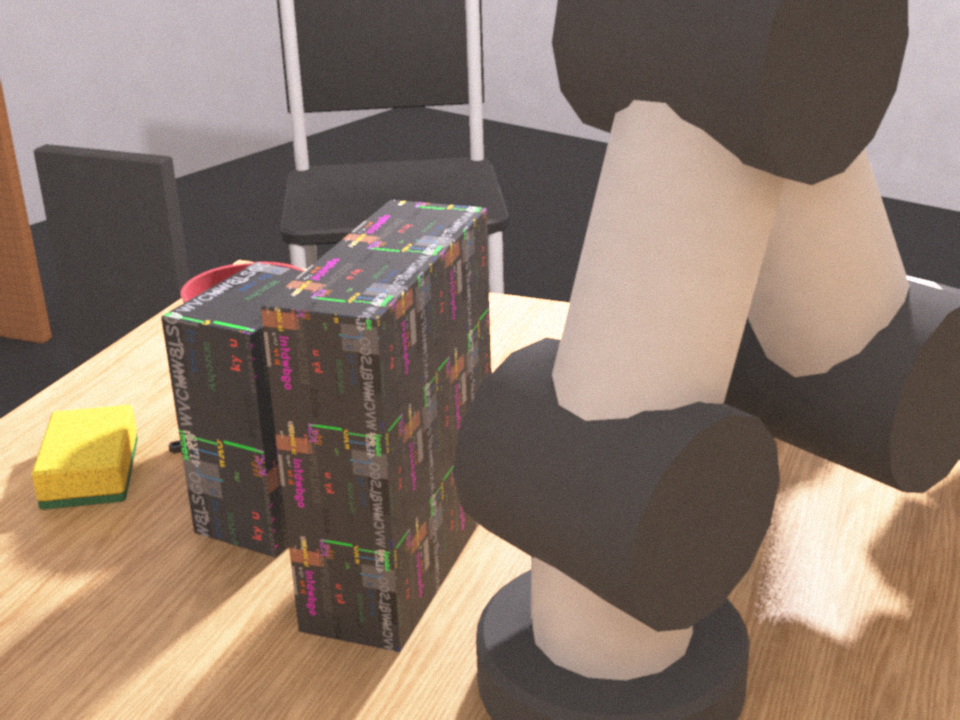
(1) what depth is the sponge seen at (86, 457) at
Answer in a sentence.
Solution: It's roughly 82.9 cm from the lens.
(2) Can you tell how far the box seen at (378, 415) is from the camera? Answer in a sentence.
Solution: The camera is 62.3 cm from the box seen at (378, 415).
(3) Which has the larger depth value, the surface at (183, 74) or the surface at (389, 425)? Tell me briefly.
Solution: Probably the surface at (183, 74).
(4) What distance separates the surface at (732, 517) from the camera? Tell me briefly.
Solution: Somewhere near 58.0 cm.
